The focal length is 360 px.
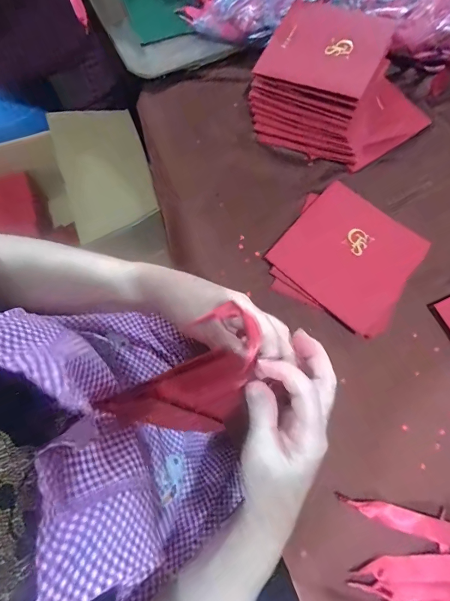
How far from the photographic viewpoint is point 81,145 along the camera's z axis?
2.738ft

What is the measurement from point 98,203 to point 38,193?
0.150 meters

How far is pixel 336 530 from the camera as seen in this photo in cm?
39.2

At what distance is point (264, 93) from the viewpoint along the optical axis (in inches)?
17.70

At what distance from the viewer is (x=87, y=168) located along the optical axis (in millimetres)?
895

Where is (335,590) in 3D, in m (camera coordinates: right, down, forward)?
(0.108, 0.283, 0.391)

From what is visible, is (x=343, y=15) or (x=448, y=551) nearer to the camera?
(x=448, y=551)

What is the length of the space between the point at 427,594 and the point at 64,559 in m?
0.338

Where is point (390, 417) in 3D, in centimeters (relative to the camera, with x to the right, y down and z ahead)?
(18.1, 12.5, 42.0)

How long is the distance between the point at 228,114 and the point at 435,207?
0.997 feet

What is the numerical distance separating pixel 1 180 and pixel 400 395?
35.82 inches

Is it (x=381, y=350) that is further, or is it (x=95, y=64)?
(x=95, y=64)

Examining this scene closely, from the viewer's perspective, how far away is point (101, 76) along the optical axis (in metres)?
0.725

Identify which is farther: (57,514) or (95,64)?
(95,64)

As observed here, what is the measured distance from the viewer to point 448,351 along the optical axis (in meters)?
0.426

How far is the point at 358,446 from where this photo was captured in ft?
1.354

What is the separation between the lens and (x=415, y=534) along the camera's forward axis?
1.280ft

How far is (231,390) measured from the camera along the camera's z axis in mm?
328

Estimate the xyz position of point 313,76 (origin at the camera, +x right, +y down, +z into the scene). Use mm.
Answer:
(109, -278, 429)

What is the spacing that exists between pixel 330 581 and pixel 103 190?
0.919 meters

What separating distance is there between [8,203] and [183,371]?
32.36 inches

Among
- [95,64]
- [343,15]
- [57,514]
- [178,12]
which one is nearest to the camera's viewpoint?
[57,514]

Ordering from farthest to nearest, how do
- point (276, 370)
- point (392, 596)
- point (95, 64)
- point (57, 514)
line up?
point (95, 64) → point (392, 596) → point (276, 370) → point (57, 514)
